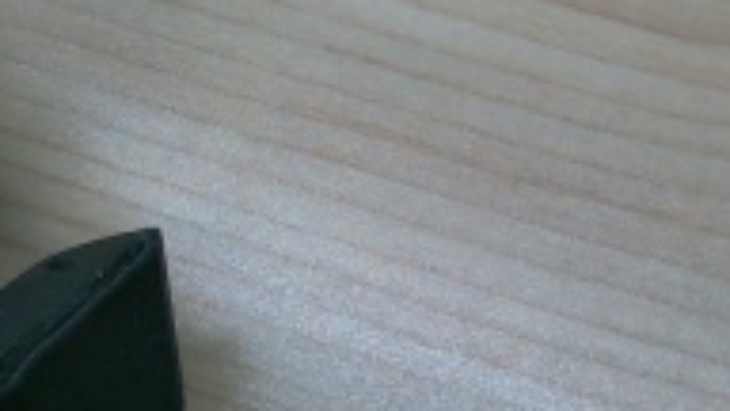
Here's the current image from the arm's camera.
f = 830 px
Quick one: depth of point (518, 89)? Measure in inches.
I'd say 4.5 in.
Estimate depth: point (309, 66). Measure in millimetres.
120 mm, roughly.
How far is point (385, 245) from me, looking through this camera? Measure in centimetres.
10.6 cm.
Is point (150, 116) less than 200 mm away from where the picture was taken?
Yes.
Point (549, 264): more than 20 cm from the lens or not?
No.
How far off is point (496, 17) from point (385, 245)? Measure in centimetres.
Best guess: 3.9 cm.
